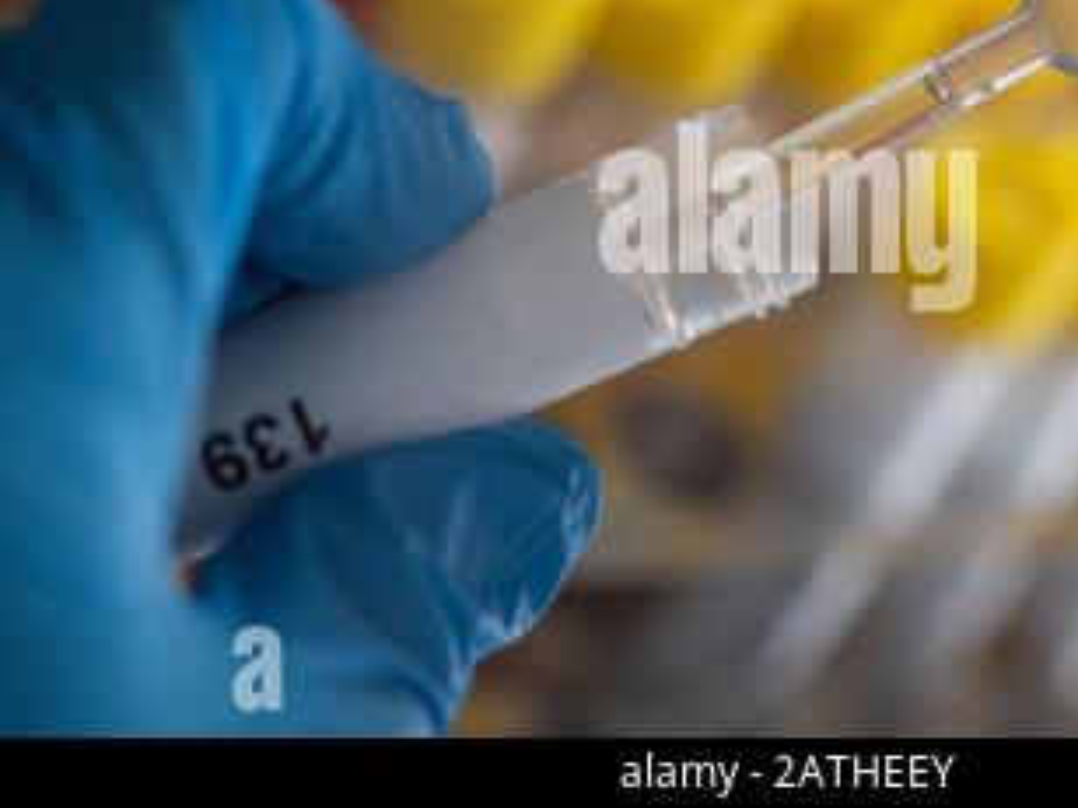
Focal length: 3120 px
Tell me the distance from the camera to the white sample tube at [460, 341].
Depth: 23.6 cm.
